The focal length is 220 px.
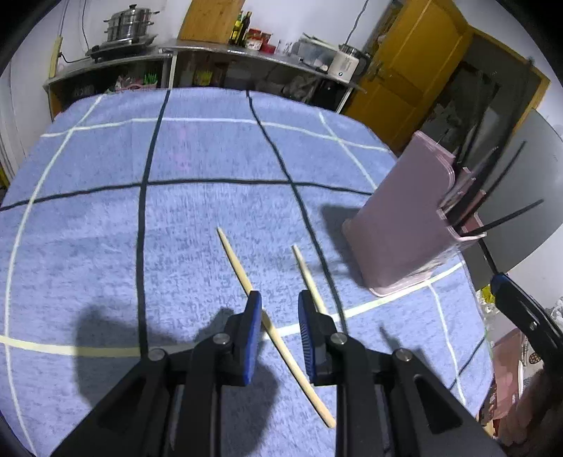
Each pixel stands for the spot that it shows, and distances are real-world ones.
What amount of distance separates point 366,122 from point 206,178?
5.264 feet

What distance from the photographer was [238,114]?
0.317 meters

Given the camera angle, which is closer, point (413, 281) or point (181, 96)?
point (413, 281)

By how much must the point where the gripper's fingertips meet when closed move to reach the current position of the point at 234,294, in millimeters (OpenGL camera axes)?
(-33, -6, -31)

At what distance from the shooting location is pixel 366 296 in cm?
19.9

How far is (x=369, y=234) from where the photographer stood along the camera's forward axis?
8.17 inches

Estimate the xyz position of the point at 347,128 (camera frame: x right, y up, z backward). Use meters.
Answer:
(0.163, 0.268, -0.445)

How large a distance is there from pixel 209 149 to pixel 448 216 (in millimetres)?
262

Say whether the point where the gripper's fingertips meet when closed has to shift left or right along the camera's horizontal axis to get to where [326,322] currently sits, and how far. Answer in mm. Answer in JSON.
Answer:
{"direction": "right", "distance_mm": 21}

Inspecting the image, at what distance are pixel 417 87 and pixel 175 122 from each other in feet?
5.945

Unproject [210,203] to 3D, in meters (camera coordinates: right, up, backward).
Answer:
(-0.066, 0.037, -0.199)

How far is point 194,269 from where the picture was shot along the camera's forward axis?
16.0 cm

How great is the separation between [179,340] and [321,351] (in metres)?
0.106

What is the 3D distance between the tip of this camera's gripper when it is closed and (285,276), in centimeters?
5.3

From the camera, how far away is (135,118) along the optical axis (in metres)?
0.238

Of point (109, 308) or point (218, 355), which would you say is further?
point (109, 308)

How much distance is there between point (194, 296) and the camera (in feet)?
0.489

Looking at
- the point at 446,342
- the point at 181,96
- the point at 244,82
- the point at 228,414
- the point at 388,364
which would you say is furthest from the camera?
the point at 244,82

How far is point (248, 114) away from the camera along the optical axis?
32.8 centimetres

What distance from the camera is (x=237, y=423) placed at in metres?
0.107

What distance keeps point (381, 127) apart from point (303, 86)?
0.720 meters

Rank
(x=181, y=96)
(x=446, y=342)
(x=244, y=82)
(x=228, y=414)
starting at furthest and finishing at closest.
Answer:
(x=244, y=82), (x=181, y=96), (x=446, y=342), (x=228, y=414)

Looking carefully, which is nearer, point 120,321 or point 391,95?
point 120,321

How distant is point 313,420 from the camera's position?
4.76 inches

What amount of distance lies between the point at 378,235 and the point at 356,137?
1.097 feet

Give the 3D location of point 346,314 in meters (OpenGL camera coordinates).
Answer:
(0.061, -0.066, -0.181)

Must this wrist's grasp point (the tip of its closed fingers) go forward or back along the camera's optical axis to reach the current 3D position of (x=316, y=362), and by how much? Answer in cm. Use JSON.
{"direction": "back", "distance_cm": 6.3}
